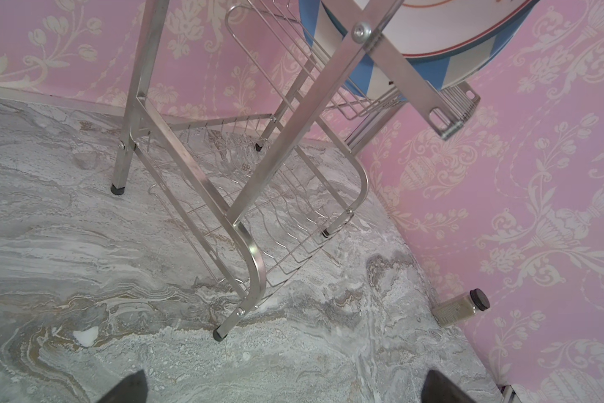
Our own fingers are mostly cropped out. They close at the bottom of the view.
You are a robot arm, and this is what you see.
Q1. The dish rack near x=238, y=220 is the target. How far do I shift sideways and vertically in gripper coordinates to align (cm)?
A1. The alignment correction needed for the dish rack near x=238, y=220 in gripper coordinates is 4.0 centimetres to the left and 2.9 centimetres down.

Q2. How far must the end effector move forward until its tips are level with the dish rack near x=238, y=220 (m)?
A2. The gripper's remaining advance to be level with the dish rack near x=238, y=220 is 0.178 metres.

